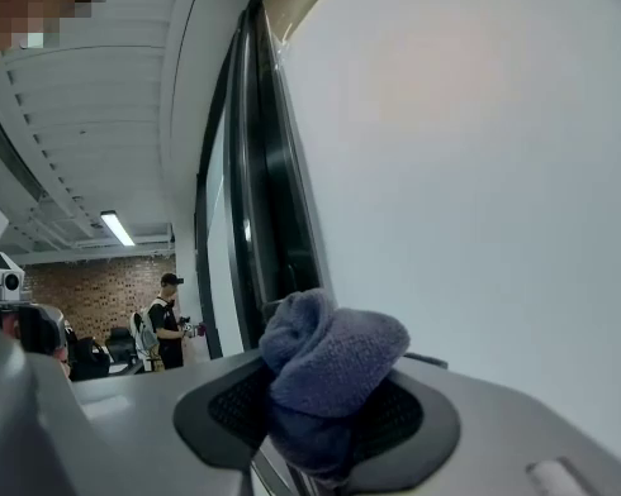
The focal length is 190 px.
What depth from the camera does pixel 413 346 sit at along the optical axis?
12.5 centimetres

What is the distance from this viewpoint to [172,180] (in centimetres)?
187.2

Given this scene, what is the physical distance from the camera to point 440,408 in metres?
0.042

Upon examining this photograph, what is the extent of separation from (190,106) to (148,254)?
10.509ft

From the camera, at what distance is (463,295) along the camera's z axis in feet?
0.326

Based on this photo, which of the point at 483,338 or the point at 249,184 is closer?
the point at 483,338

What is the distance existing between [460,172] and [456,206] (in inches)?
0.90

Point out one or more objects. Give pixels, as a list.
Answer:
- person [170, 318]

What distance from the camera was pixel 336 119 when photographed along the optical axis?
0.626 feet

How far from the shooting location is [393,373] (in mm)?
67

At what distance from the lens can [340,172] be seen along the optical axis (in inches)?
7.44

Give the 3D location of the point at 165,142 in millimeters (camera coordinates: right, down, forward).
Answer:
(-1320, -971, 1385)

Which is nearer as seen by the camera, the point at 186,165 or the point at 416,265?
the point at 416,265

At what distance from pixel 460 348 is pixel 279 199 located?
256 mm

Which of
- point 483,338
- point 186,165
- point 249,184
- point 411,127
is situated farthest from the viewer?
point 186,165

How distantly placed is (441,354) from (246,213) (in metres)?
0.280

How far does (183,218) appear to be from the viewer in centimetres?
255.8

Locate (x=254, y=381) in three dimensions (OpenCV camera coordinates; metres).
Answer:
(-0.026, 0.059, 0.072)
